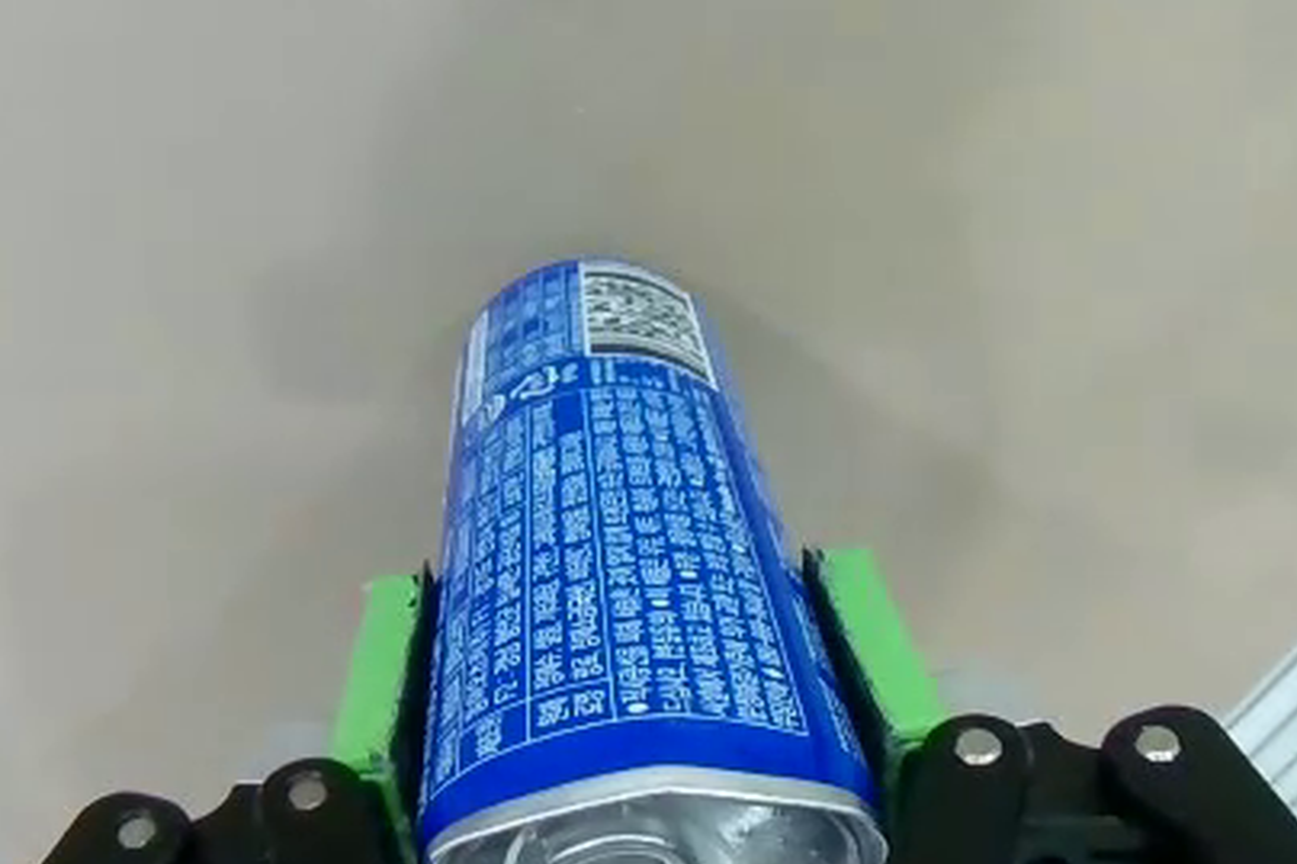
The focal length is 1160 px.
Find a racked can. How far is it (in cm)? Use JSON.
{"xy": [646, 778], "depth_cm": 9.4}
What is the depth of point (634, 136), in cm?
22.4
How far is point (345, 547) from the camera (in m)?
0.249
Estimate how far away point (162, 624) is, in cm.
25.3
